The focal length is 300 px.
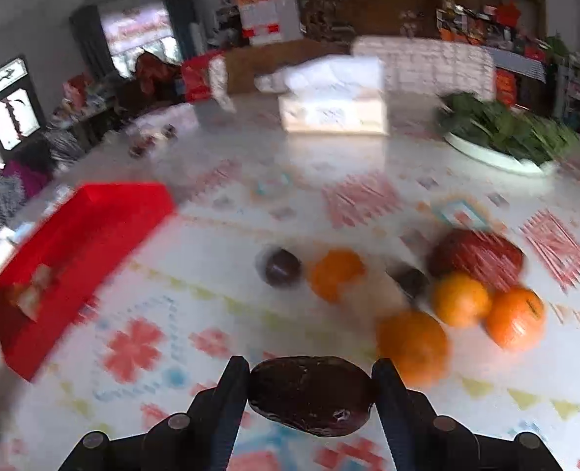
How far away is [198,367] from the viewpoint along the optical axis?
16.2 centimetres

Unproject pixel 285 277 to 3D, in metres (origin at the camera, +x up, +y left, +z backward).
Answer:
(-0.026, 0.003, -0.186)

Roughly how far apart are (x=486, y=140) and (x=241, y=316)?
0.322 meters

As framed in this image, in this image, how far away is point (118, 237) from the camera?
0.252m

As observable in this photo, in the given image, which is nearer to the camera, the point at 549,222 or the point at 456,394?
the point at 456,394

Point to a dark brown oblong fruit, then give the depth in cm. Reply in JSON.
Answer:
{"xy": [311, 397], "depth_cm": 8.8}

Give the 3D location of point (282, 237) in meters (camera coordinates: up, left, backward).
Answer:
(-0.001, 0.006, -0.242)

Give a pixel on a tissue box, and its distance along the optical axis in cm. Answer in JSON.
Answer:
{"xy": [333, 111], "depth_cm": 37.3}

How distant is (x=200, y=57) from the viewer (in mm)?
2426

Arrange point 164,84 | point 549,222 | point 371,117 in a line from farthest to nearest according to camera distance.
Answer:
1. point 164,84
2. point 371,117
3. point 549,222

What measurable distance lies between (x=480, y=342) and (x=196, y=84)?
119.67 inches

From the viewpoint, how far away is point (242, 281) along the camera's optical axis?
0.211 metres

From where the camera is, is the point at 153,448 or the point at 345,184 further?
the point at 345,184

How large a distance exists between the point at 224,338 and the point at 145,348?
2.38 inches

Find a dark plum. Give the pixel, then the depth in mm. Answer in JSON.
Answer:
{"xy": [282, 266], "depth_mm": 187}

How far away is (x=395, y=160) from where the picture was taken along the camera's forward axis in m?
0.316

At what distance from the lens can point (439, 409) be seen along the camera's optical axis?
0.116m

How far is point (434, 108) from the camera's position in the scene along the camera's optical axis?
460mm

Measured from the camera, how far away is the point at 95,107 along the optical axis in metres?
3.003

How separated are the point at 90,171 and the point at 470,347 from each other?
0.749 meters

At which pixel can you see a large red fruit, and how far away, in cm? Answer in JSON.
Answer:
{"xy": [478, 258], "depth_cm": 12.3}
